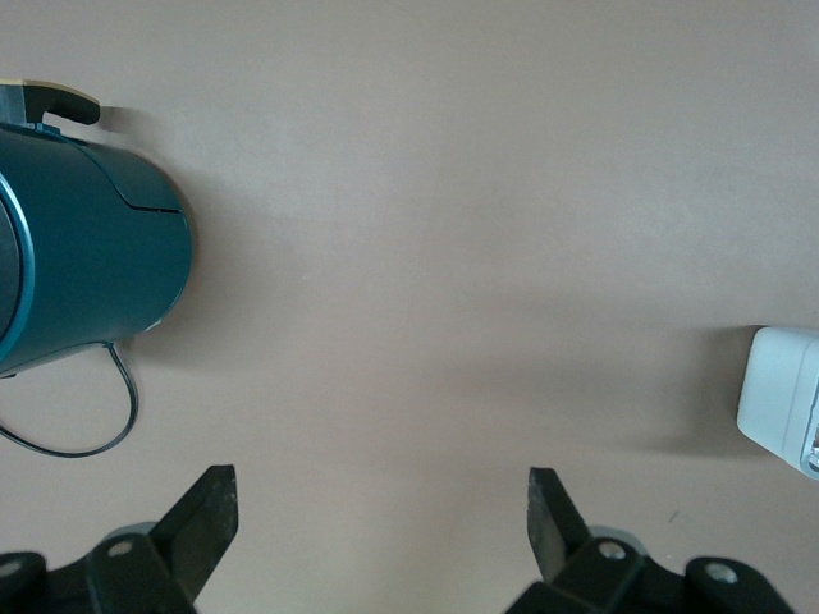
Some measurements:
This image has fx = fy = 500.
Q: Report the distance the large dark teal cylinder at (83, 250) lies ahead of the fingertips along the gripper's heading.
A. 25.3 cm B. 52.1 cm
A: A
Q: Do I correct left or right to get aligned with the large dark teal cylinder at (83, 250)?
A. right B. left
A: B
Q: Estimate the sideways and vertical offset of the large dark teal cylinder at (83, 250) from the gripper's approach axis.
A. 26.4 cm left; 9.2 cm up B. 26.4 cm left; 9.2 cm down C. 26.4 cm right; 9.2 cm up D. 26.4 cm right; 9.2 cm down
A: A
